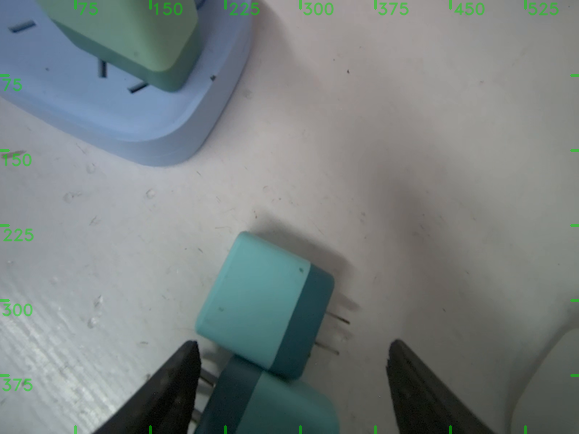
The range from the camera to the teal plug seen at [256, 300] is 9.3 centimeters.
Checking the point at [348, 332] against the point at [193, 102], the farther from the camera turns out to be the point at [348, 332].
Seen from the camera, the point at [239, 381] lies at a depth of 8.8 centimeters.
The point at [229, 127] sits 12.8 centimeters from the camera.
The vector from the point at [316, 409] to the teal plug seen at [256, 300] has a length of 4.5 centimeters.
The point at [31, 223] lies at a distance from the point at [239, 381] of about 10.5 centimeters.
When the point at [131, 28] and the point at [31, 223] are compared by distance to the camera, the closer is the point at [131, 28].
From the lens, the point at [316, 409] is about 9.3 centimeters away.
